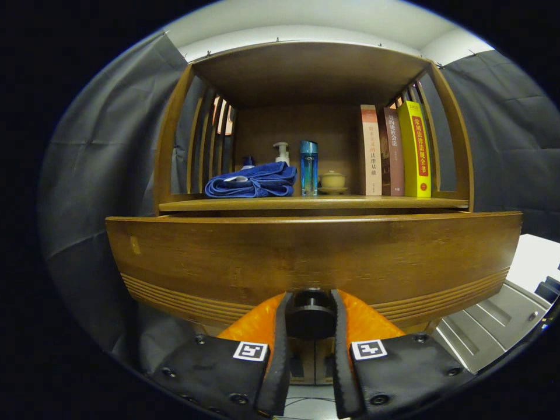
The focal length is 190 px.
**Question:** Which one is deeper in the image, the point at (322, 170) or the point at (170, 162)?
**Answer:** the point at (322, 170)

**Question:** Find the drawer. Give the pixel, then the depth in mm.
**Answer:** (281, 256), 150 millimetres

**Question:** I'd like the distance from the camera to the point at (195, 157).
**Answer:** 438 millimetres

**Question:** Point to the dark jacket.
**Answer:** dark jacket not found

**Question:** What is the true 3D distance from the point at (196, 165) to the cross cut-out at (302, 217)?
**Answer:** no cross cut-out visible

